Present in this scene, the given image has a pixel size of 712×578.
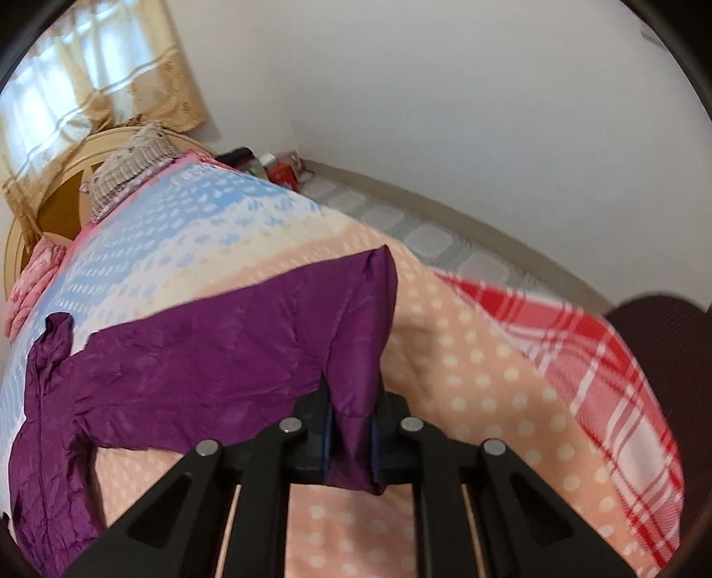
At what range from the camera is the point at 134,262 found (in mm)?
439

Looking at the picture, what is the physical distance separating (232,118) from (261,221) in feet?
5.130

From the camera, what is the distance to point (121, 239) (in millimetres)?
578

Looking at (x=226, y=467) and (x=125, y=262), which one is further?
(x=125, y=262)

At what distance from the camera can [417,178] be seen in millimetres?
1176

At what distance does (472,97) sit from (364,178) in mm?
888

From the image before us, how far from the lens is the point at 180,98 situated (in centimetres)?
106.5

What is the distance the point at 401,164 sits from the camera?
1193 mm

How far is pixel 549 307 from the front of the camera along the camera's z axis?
218 millimetres

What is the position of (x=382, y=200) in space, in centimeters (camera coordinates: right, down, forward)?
(20.2, -60.7, 150.7)

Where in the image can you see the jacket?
[187,356]

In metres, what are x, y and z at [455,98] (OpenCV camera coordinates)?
(0.388, -0.739, 0.720)

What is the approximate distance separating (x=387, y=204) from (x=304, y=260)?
1.308 meters

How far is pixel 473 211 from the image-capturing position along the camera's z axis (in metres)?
1.060

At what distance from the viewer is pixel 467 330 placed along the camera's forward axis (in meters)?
0.208

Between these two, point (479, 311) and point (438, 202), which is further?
point (438, 202)

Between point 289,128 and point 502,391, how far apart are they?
6.677 ft

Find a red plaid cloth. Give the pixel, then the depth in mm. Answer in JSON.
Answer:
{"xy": [579, 338], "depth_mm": 186}

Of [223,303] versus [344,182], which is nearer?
[223,303]
